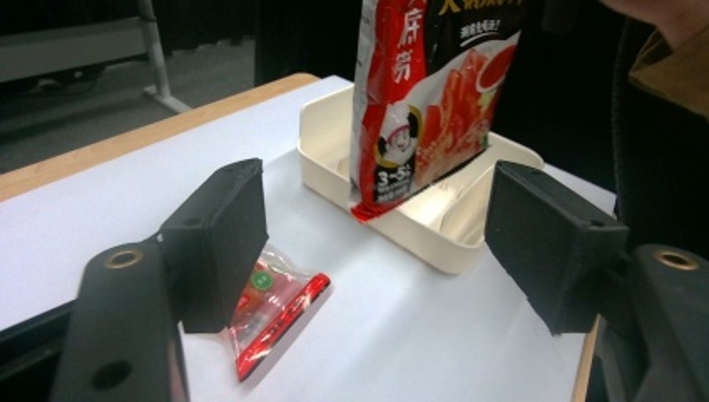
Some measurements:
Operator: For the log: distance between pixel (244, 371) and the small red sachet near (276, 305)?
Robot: 0.056 metres
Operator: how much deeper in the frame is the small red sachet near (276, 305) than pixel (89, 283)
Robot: 0.231 metres
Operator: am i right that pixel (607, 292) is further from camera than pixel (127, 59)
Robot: no
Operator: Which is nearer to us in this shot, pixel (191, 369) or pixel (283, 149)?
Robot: pixel (191, 369)
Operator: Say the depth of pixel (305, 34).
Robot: 1.452 metres
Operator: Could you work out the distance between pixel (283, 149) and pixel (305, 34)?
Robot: 1.146 metres
